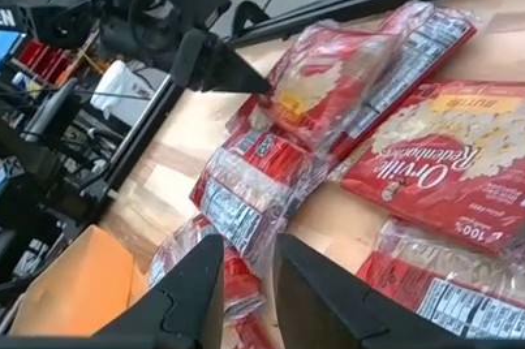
If I poke the red popcorn bag @ (486, 163) on its right side, will it slide toward the centre of the photo? Answer: yes
Suppose the arm on whichever side of the frame is closer handles the red popcorn bag @ (486, 163). Is that the right-side arm? Answer: yes
